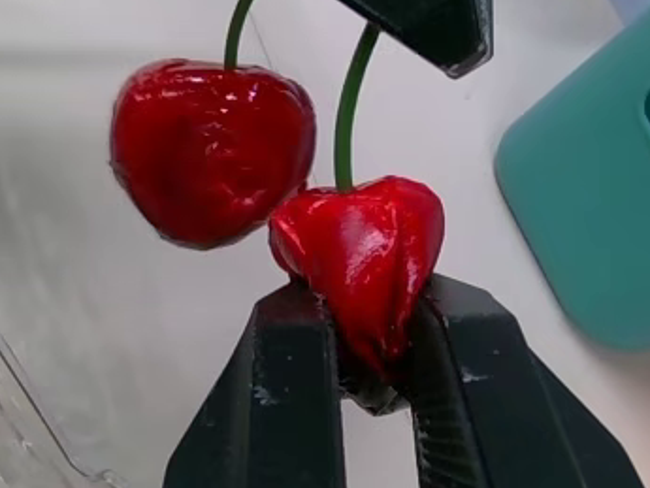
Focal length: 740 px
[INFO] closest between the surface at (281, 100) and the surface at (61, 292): the surface at (281, 100)
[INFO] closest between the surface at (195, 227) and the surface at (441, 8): the surface at (441, 8)
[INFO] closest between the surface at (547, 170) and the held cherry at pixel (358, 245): the held cherry at pixel (358, 245)
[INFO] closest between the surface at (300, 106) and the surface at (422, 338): the surface at (422, 338)
